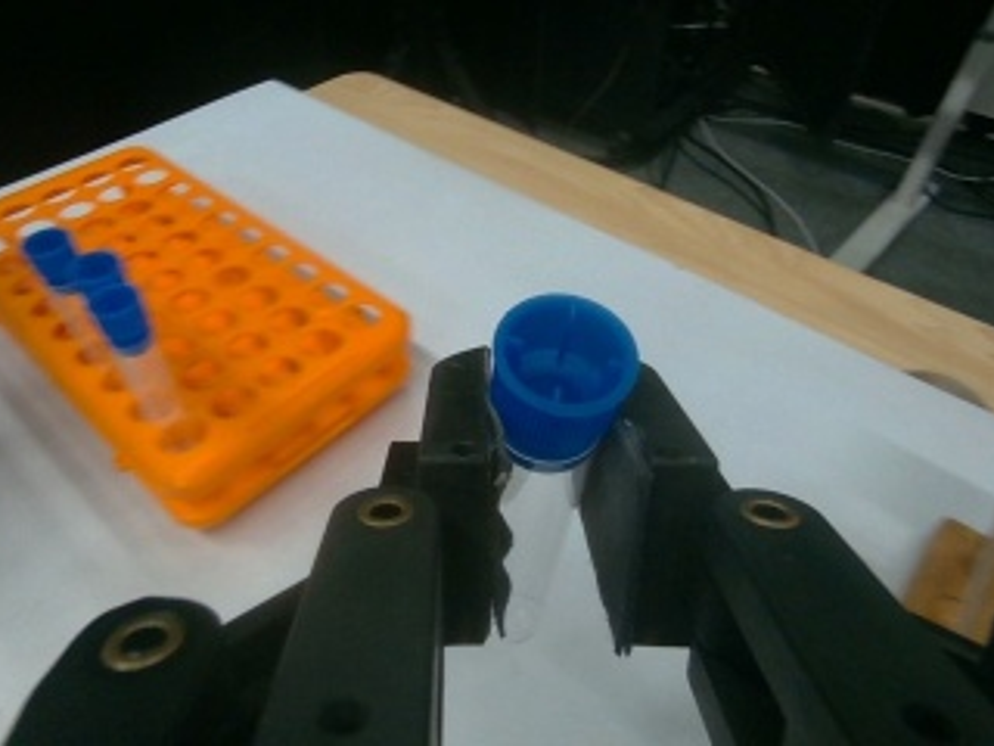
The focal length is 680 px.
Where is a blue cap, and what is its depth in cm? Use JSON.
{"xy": [566, 349], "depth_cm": 9.5}
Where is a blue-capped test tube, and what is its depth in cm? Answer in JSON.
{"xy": [113, 303], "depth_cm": 20.9}
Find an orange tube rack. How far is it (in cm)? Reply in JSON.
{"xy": [281, 337], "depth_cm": 29.2}
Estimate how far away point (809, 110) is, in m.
1.567
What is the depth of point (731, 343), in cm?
35.6
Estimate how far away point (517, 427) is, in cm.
8.7
